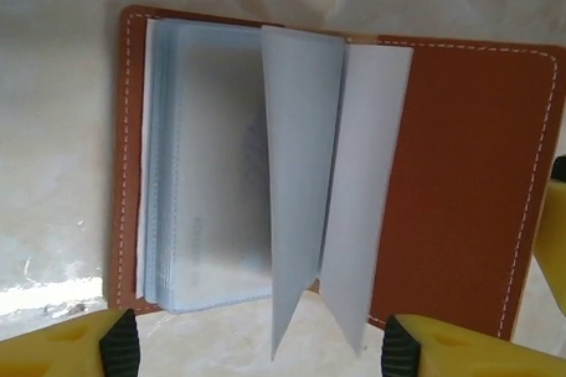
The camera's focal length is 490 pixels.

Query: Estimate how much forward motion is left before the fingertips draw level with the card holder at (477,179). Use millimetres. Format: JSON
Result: {"estimate_mm": 60}
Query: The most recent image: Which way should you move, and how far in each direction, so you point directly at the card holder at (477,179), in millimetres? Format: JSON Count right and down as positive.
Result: {"right_mm": 65, "down_mm": -2}
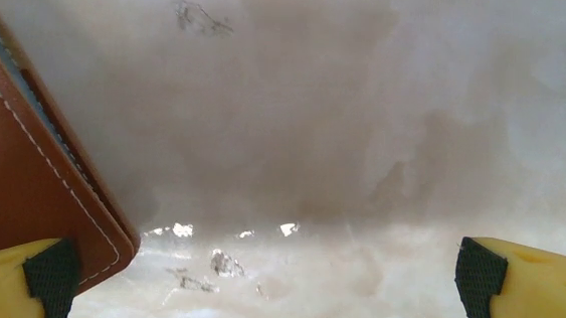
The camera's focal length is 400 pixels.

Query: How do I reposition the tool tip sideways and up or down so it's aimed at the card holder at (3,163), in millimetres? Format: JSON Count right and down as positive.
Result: {"right_mm": -57, "down_mm": -25}
